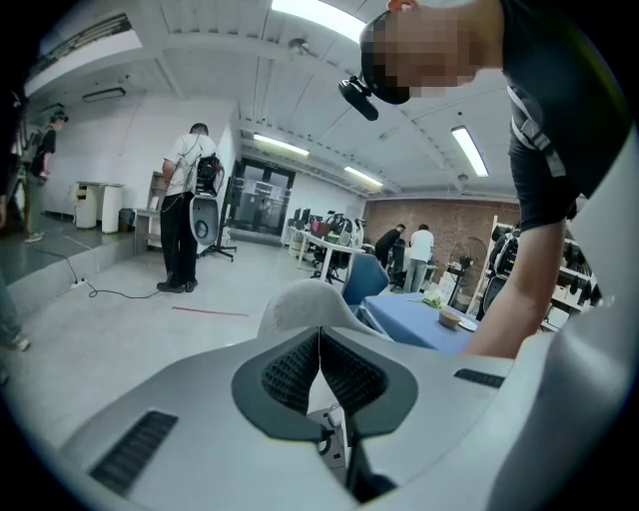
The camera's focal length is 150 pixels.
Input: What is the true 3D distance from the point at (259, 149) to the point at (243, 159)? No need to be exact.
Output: About 0.9 metres.
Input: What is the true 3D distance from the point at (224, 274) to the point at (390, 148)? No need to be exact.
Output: About 4.1 metres.
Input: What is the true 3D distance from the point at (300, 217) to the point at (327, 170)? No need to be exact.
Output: About 1.8 metres.
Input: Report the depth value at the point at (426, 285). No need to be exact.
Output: About 3.2 metres.
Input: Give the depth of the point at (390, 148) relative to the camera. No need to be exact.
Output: About 2.8 metres.
